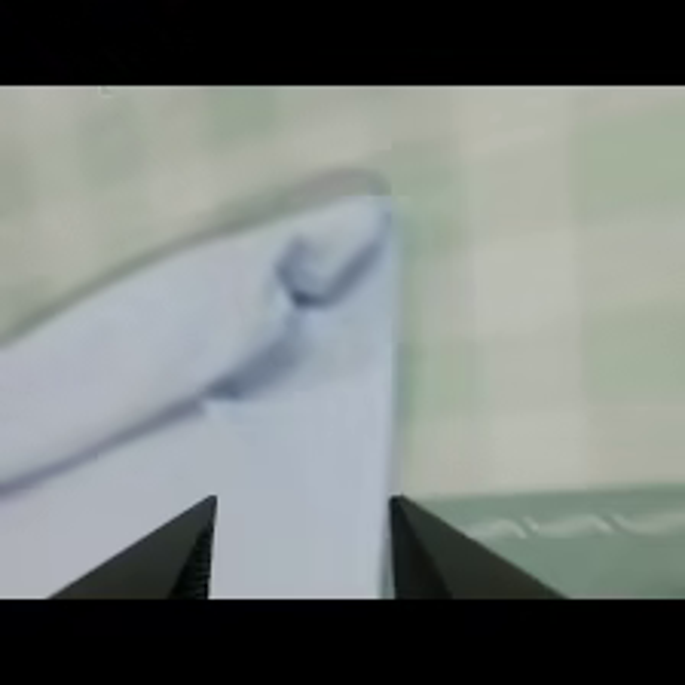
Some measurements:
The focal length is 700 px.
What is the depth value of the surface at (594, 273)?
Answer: 0.282 m.
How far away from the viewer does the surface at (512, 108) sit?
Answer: 0.279 m.
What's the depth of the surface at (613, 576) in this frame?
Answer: 0.313 m.
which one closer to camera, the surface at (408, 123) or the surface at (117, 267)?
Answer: The surface at (408, 123).
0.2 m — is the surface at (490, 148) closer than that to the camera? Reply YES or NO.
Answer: NO.
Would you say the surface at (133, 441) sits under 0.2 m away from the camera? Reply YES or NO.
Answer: NO.
